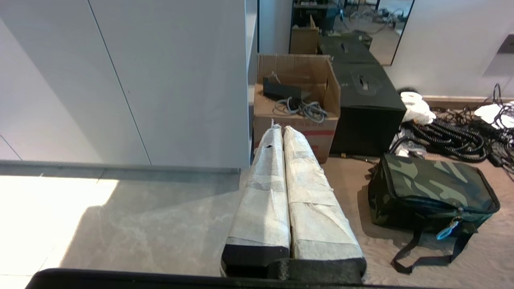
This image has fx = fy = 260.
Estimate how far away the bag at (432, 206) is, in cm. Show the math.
Actual span ≈ 33.3 cm
Endpoints: (425, 265), (438, 160)
Apparent span = √((438 - 425)² + (265 - 160)²) = 106 px
Depth = focal length × actual span / apparent span = 260 × 33.3 / 106 = 81.7 cm
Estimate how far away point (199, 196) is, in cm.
95.3
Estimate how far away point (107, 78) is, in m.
0.69
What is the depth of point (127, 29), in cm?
59.7
